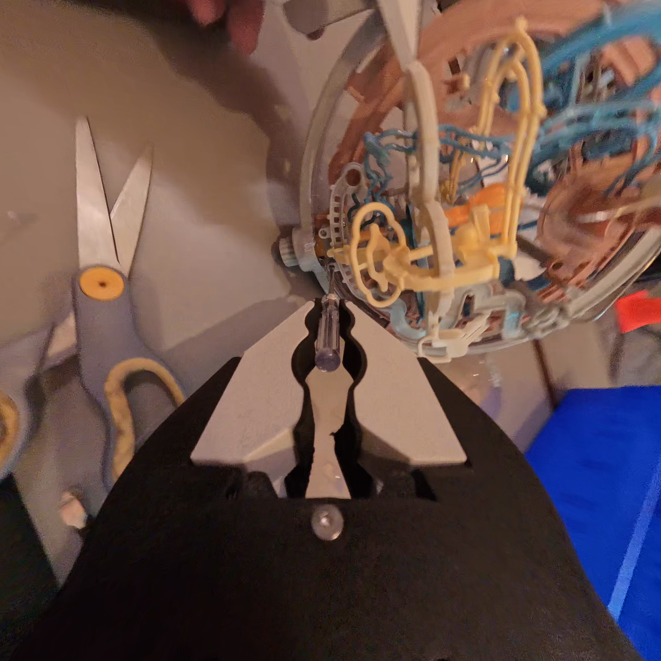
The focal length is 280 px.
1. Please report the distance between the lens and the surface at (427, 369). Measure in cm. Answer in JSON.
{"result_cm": 9.0}
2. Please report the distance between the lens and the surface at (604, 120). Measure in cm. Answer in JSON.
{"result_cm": 11.9}
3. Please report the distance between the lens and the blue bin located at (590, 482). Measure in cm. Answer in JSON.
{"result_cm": 24.1}
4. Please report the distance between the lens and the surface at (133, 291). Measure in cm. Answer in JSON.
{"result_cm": 15.5}
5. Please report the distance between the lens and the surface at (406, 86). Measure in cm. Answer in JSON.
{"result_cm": 11.5}
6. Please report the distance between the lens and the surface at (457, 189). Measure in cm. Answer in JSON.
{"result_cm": 14.8}
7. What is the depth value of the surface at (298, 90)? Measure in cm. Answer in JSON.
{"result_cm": 21.9}
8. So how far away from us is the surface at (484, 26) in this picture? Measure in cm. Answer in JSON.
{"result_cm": 12.1}
